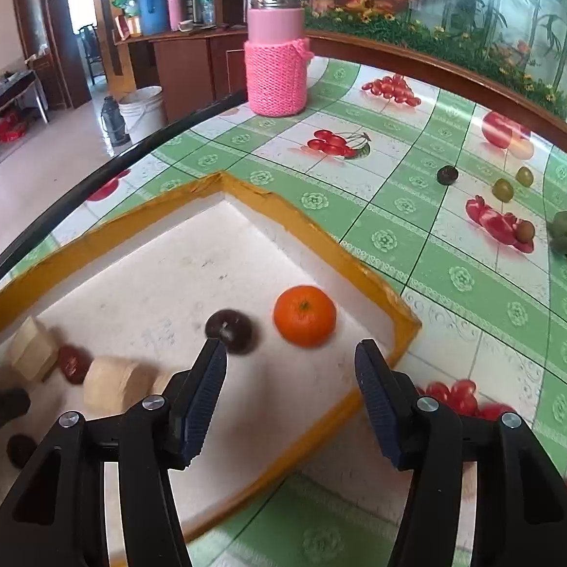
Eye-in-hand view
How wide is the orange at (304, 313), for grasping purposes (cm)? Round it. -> 3 centimeters
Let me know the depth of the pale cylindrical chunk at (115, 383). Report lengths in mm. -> 124 millimeters
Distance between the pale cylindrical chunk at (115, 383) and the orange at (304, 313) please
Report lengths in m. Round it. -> 0.11 meters
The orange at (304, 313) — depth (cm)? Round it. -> 15 centimeters
